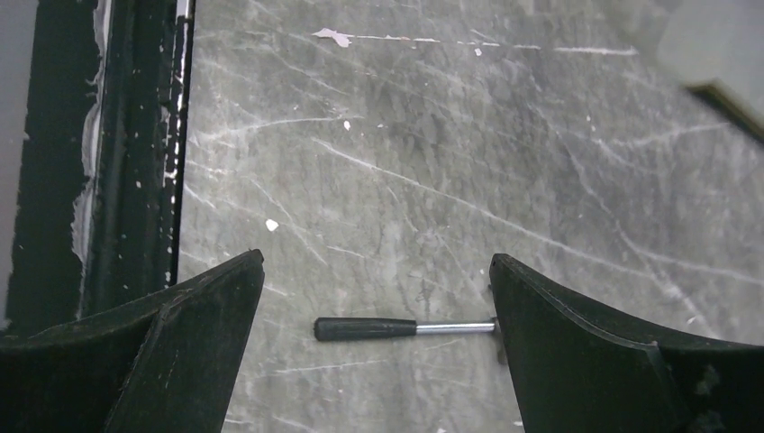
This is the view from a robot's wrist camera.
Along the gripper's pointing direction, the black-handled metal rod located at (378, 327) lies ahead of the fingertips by 5.0 cm.
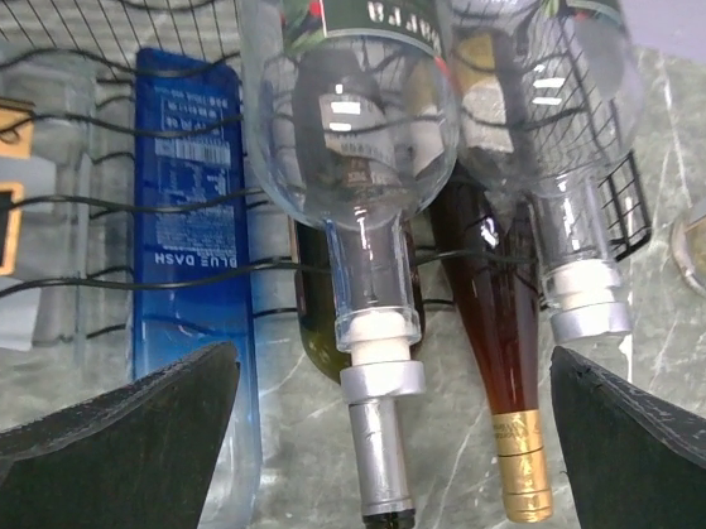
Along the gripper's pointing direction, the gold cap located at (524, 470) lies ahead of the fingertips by 4.0 cm.
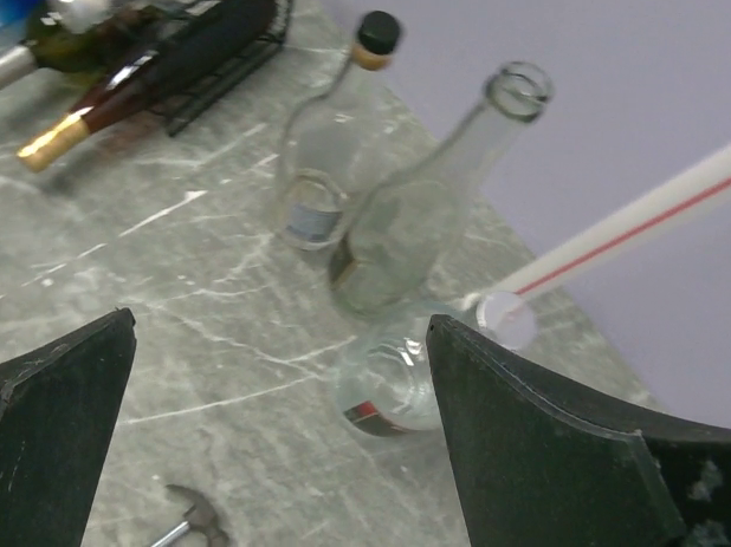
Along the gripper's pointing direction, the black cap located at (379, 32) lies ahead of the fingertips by 22.8 cm.
